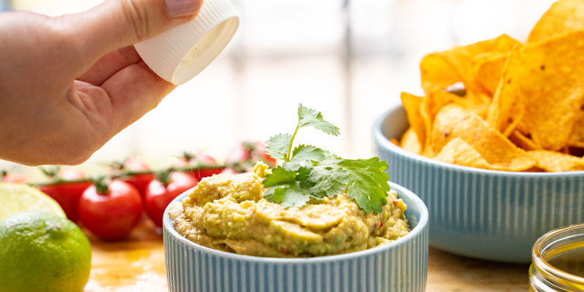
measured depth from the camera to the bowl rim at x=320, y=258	0.360 m
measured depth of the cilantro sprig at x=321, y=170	0.396 m
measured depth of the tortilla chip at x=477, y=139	0.480 m
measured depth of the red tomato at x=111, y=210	0.511 m
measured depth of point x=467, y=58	0.523 m
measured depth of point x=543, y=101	0.492 m
